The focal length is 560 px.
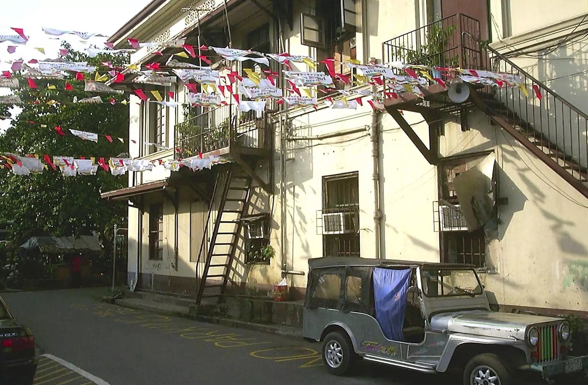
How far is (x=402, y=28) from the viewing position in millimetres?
12773

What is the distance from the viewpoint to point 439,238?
1159 cm

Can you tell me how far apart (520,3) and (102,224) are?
25.3m

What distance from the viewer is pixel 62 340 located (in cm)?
1273

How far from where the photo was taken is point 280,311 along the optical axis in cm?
1391

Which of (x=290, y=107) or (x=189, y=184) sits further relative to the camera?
(x=189, y=184)

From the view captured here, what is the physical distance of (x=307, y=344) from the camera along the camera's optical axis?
38.3 ft

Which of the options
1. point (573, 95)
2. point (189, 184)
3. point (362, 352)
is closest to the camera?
point (362, 352)

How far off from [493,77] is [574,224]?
2852mm

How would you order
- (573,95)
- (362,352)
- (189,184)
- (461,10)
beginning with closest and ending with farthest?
(362,352) < (573,95) < (461,10) < (189,184)

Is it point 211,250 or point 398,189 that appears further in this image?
point 211,250

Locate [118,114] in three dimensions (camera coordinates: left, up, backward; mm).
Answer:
(9435, 4198, -30297)

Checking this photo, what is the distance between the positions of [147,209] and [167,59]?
6351mm

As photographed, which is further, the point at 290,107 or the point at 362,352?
the point at 290,107

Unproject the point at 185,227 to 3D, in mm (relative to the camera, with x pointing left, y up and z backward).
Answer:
(3864, -1260, -20078)

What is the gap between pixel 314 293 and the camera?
931 centimetres

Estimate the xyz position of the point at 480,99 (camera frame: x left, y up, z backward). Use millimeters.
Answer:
(-3371, 1687, -10164)

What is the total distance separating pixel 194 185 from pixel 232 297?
4.33 meters

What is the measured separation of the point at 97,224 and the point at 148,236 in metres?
8.63

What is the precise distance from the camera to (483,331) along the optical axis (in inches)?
273

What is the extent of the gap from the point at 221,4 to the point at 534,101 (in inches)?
398

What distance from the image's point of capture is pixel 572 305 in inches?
376

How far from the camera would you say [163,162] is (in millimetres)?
16375
